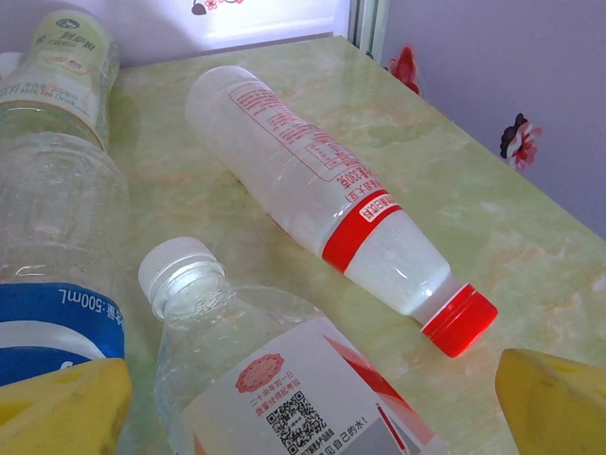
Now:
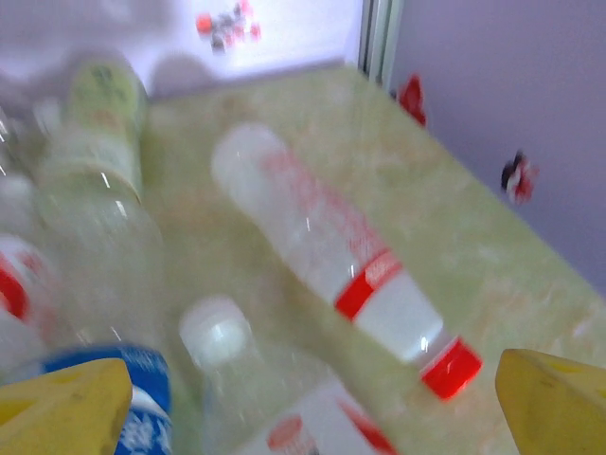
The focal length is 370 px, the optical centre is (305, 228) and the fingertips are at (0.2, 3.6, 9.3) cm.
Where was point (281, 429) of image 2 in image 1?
[256, 371]
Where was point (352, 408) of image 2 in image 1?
[346, 347]
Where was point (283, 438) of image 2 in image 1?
[258, 380]
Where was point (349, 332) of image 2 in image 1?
[341, 287]
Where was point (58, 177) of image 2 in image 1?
[4, 113]
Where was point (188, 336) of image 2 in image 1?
[146, 278]
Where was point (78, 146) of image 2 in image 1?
[31, 85]
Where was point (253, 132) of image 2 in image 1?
[229, 68]
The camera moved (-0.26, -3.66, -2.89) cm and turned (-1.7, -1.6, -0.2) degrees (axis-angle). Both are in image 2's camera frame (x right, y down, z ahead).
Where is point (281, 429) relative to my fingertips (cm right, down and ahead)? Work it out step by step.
In image 1: (256, 371)
Lens distortion: small
Without the rotation = (256, 371) rotated by (1.7, 1.6, 0.2) degrees = (266, 358)
Parallax in y = 358 − 429 = -71 px
Pixels from centre = 358 − 228 = 130 px
Depth = (focal length × move down − pixels from centre × move ahead) ÷ parallax = (370 × (-3.66) − 130 × (-2.89)) ÷ (-71) = (-1354.2 − (-375.7)) ÷ (-71) = -978.5 ÷ (-71) = 13.8 cm
Right of the camera = (x − centre x) × depth ÷ focal length = (281 − 305) × 13.8 ÷ 370 = -0.9 cm
Down from the camera = (y − centre y) × depth ÷ focal length = (429 − 228) × 13.8 ÷ 370 = 7.5 cm
From the fingertips = (right, down, depth) − fingertips = (-0.9, 7.5, 13.8) − (0.2, 3.6, 9.3) = (-1.1, 3.9, 4.5) cm
Would closing now pinch that exact spot? no
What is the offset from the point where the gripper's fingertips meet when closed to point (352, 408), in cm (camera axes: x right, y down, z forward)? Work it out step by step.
In image 1: (346, 347)
Lens distortion: small
Without the rotation = (346, 347) rotated by (1.7, 1.6, 0.2) degrees = (356, 336)
Parallax in y = 336 − 408 = -72 px
Pixels from centre = 336 − 228 = 108 px
Depth = (focal length × move down − pixels from centre × move ahead) ÷ parallax = (370 × (-3.66) − 108 × (-2.89)) ÷ (-72) = (-1354.2 − (-312.12)) ÷ (-72) = -1042.08 ÷ (-72) = 14.5 cm
Right of the camera = (x − centre x) × depth ÷ focal length = (352 − 305) × 14.5 ÷ 370 = 1.8 cm
Down from the camera = (y − centre y) × depth ÷ focal length = (408 − 228) × 14.5 ÷ 370 = 7.1 cm
From the fingertips = (right, down, depth) − fingertips = (1.8, 7.1, 14.5) − (0.2, 3.6, 9.3) = (1.6, 3.5, 5.2) cm
Would closing now pinch that exact spot? no
